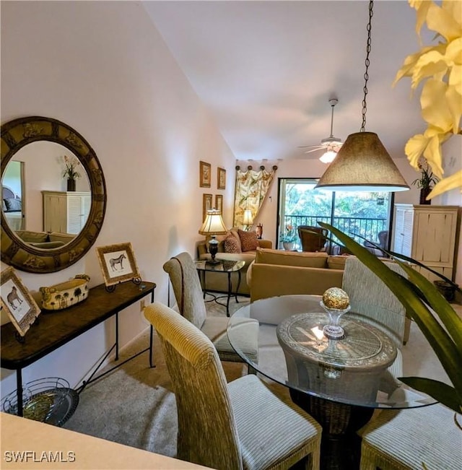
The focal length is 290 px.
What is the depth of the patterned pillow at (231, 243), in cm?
459.8
